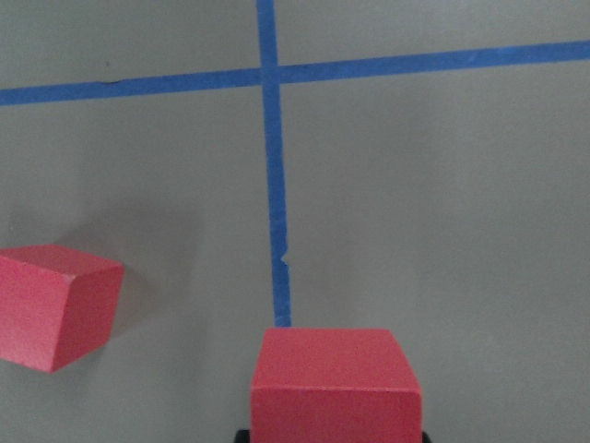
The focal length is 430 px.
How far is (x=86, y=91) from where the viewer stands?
0.830 feet

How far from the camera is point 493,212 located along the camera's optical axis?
22.9 centimetres

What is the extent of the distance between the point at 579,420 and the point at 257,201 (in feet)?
0.691

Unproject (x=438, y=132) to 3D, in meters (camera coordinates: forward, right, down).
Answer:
(0.231, 0.078, -0.047)

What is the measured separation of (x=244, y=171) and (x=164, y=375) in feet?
0.426

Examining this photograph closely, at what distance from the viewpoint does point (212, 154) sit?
245mm

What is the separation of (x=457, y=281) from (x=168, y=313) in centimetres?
16.6

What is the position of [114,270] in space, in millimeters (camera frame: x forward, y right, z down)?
(242, -103, 29)

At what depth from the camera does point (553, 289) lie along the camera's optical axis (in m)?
0.226

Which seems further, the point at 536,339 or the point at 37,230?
the point at 37,230

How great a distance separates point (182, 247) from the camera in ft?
0.817

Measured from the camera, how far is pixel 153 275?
252 mm

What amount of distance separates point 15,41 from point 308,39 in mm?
179

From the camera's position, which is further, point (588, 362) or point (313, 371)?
point (588, 362)

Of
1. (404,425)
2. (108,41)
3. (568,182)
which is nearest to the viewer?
(404,425)

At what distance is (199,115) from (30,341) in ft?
0.475

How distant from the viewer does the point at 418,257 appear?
23.4 cm

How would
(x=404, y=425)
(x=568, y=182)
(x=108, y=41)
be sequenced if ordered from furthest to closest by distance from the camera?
1. (x=108, y=41)
2. (x=568, y=182)
3. (x=404, y=425)

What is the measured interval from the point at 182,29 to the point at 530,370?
0.271 meters

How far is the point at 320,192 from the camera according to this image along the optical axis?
0.239 metres

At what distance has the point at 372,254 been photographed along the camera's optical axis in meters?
0.237

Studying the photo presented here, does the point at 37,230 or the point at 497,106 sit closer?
the point at 497,106

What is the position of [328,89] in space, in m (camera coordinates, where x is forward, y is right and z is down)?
(0.237, 0.019, -0.073)
